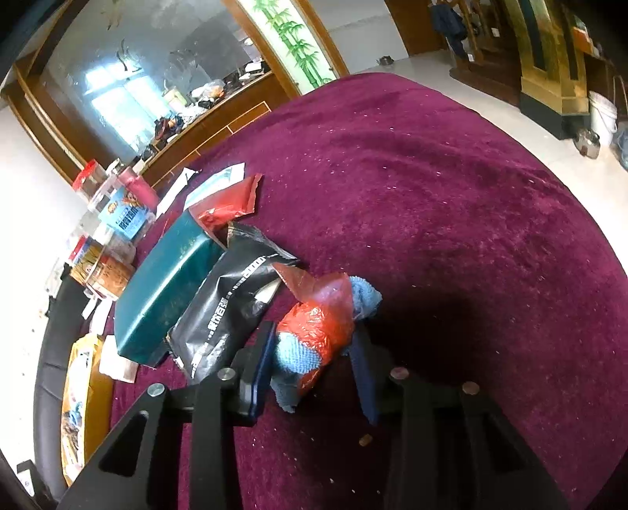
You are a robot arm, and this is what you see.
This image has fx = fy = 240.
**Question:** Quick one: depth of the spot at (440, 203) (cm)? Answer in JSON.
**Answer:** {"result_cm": 15.1}

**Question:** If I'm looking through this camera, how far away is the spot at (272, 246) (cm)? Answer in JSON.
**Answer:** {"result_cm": 16.0}

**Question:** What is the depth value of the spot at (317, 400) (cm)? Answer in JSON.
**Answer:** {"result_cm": 11.7}

